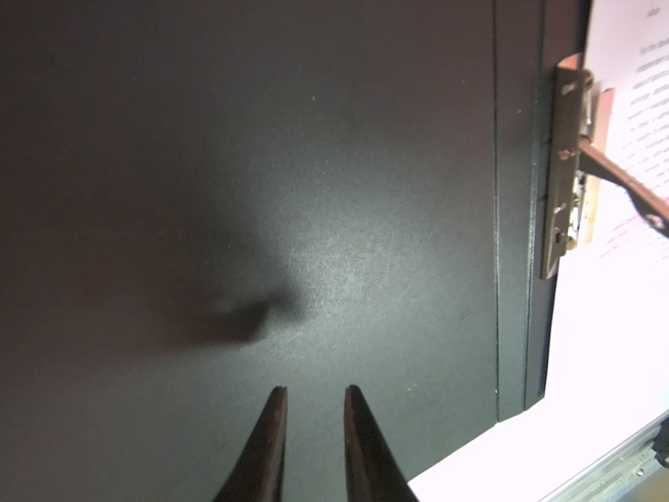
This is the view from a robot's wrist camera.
Prompt: Find the distance between the metal clip seen at (567,174) and the camera. [millimeters]
Response: I'd estimate 144 mm.

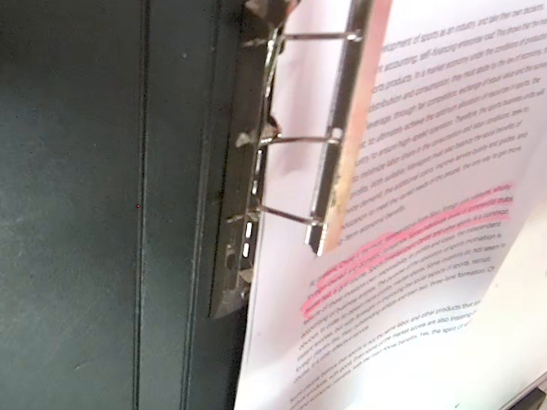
Prompt: Find the distance between the metal clip seen at (350,122) and the camera. [millimeters]
Response: I'd estimate 135 mm.

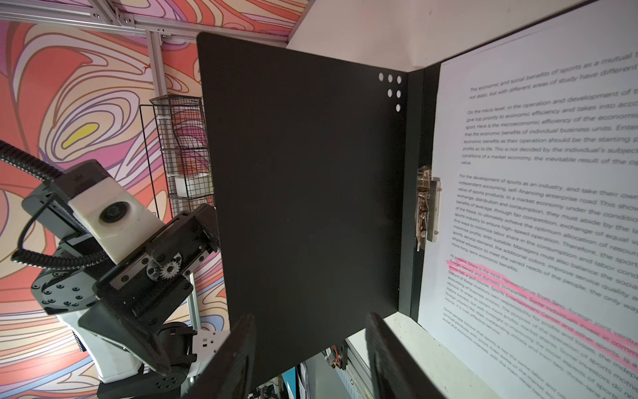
Prompt: Find the distance between the clip seen at (428,207) and the camera. [millimeters]
Response: I'd estimate 274 mm.

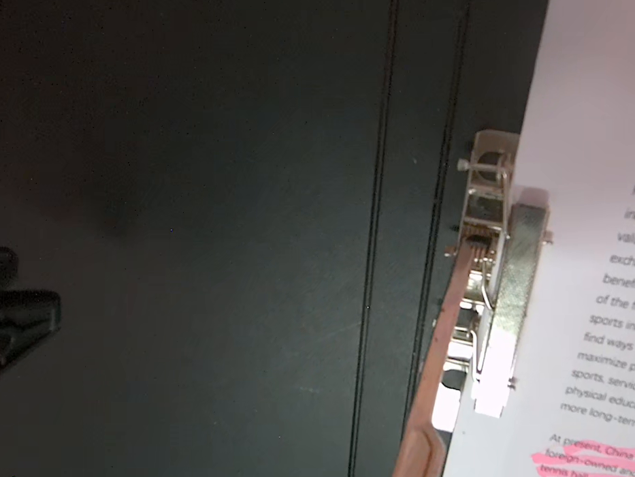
Prompt: Find the distance between the metal clip seen at (491,282) and the camera. [millimeters]
Response: I'd estimate 138 mm.

